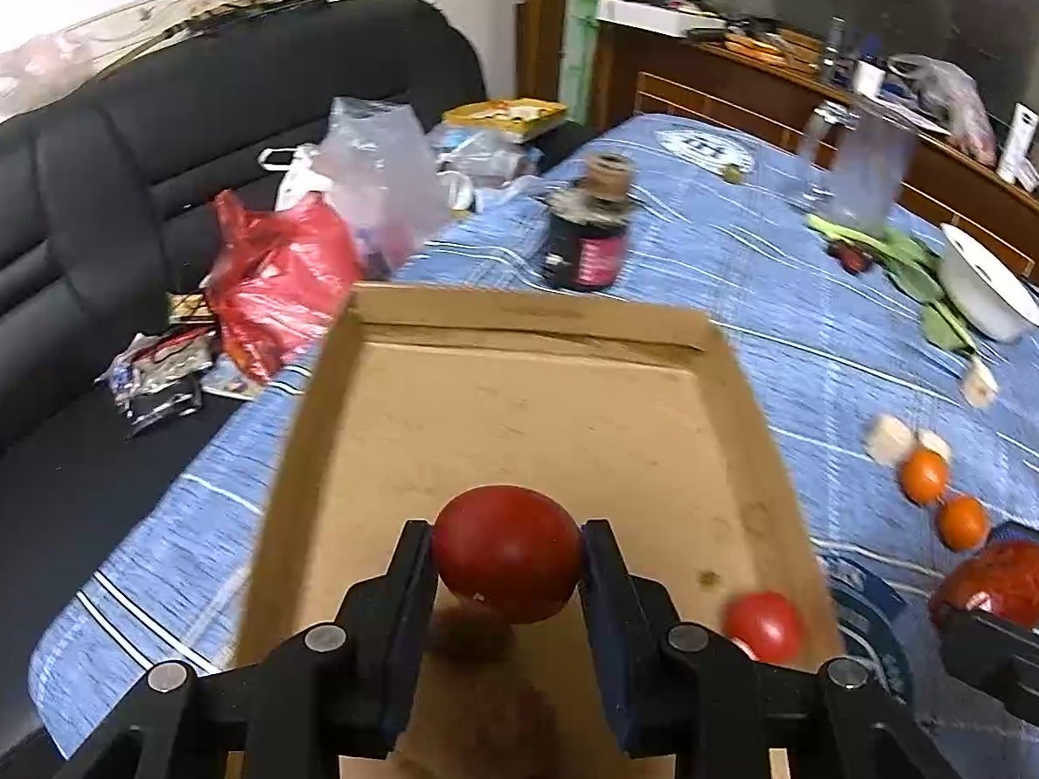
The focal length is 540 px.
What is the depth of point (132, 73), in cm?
67.7
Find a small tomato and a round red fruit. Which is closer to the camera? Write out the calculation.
Small tomato: pixel (763, 623), depth ~ 17.4 cm
Round red fruit: pixel (507, 566), depth ~ 10.1 cm
Depths: 10.1 < 17.4
Answer: round red fruit
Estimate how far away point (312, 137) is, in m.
0.930
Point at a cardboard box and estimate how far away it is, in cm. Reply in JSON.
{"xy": [532, 335], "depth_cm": 29.4}
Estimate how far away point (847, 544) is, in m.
0.228
